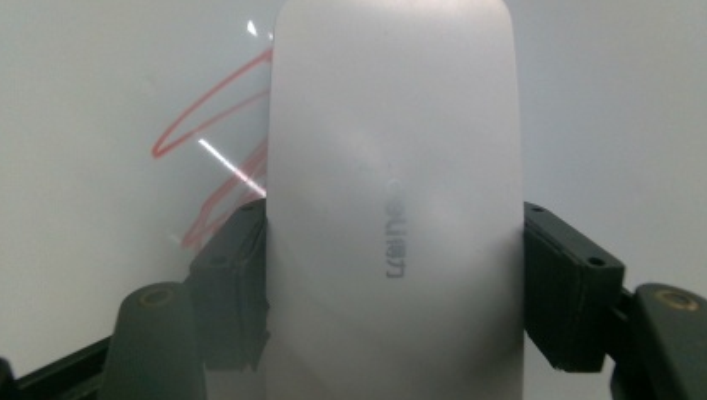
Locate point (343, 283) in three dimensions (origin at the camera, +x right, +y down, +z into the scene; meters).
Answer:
(-0.002, 0.019, 0.082)

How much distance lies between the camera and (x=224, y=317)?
70mm

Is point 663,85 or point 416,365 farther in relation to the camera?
point 663,85

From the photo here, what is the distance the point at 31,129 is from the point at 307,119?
0.11m

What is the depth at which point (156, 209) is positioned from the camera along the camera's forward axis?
0.12 metres

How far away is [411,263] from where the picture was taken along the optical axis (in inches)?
3.22

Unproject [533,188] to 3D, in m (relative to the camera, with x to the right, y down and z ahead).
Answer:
(0.067, -0.004, 0.137)

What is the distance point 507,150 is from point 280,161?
0.05 meters

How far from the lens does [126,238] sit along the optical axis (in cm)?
12.0

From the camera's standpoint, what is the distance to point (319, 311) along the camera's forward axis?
0.08m

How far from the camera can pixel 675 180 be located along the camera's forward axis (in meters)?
0.14

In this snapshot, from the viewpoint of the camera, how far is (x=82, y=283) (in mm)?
119

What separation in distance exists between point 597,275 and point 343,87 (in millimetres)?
65

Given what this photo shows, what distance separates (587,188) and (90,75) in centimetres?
18.1

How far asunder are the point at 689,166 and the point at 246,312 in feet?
0.53

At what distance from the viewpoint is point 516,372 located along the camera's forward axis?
83 millimetres

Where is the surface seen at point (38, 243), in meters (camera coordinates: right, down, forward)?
(-0.104, 0.014, 0.121)

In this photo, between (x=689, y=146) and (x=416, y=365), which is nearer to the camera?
(x=416, y=365)

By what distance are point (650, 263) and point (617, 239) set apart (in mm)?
14

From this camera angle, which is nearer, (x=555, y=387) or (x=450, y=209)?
(x=450, y=209)

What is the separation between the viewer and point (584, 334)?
2.75 inches
